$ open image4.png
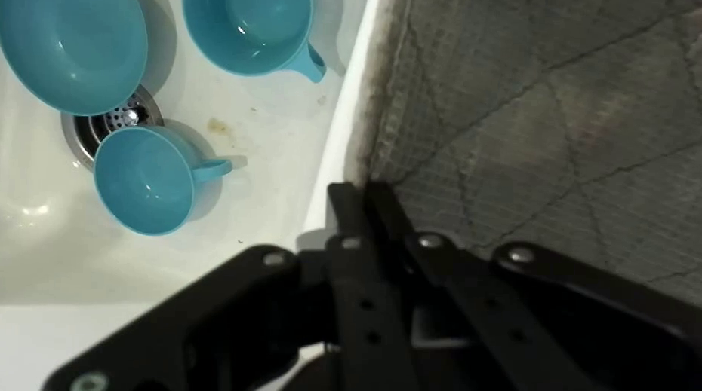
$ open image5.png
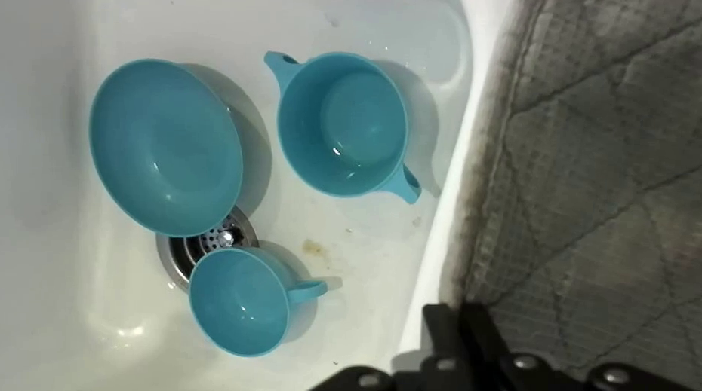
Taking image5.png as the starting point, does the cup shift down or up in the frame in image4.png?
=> up
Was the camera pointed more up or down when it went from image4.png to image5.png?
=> up
